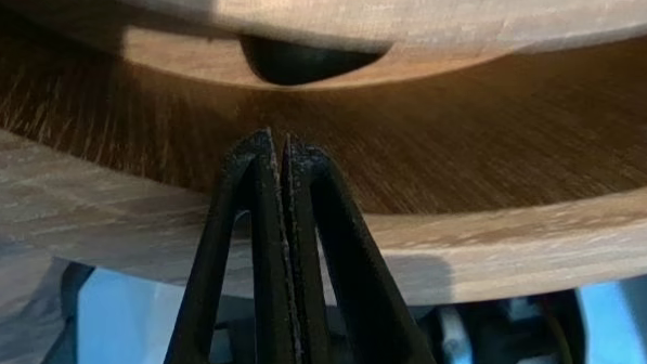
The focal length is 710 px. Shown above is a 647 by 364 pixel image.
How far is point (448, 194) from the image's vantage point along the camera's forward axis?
15.0 cm

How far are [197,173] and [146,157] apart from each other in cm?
1.0

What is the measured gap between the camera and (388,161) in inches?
6.25

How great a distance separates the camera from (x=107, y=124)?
135 millimetres

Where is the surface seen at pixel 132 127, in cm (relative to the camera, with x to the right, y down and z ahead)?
(-3.9, -1.1, 13.9)

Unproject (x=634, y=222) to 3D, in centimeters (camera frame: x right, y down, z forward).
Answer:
(6.0, 0.8, 14.8)

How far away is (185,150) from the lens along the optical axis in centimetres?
14.0

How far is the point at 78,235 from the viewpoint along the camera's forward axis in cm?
12.4

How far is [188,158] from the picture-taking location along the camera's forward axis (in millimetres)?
138

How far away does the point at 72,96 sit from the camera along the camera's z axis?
5.38 inches

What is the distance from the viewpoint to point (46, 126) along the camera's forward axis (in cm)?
12.2

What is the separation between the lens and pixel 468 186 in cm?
15.2

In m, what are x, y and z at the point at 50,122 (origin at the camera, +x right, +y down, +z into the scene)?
(-0.050, -0.011, 0.123)
